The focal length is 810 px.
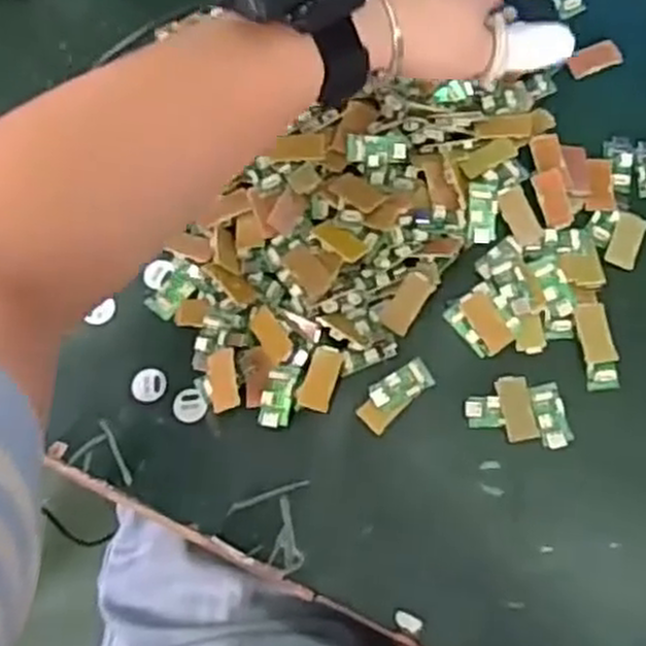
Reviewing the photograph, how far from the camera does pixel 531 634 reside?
0.367 meters

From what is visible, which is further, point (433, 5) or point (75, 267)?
point (433, 5)

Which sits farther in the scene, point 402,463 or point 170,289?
point 170,289

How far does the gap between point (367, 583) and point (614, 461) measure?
13.2 cm

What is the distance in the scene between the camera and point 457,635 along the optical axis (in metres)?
0.371

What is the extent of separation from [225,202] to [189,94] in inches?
4.77

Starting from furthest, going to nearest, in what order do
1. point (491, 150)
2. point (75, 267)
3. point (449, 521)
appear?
1. point (491, 150)
2. point (449, 521)
3. point (75, 267)

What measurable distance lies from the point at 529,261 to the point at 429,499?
0.132 metres

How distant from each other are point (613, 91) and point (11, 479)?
373mm

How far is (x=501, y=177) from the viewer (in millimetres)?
426

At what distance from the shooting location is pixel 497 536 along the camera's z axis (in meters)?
0.383

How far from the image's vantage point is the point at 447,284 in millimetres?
412

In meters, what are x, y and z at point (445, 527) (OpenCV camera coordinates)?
(0.060, 0.096, 0.386)

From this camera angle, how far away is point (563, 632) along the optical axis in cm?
36.6

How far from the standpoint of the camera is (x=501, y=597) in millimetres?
374

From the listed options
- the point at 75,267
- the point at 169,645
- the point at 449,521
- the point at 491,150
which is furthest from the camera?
the point at 169,645

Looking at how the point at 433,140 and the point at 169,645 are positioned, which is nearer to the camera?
the point at 433,140

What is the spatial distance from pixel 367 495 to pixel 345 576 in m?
0.038

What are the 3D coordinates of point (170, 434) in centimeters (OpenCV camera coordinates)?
(-7.5, 5.5, 41.8)

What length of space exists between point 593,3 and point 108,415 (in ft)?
1.212

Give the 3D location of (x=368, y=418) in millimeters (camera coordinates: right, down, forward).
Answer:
(23, 45, 393)

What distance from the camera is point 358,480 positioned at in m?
0.396

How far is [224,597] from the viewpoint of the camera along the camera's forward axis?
0.529 m
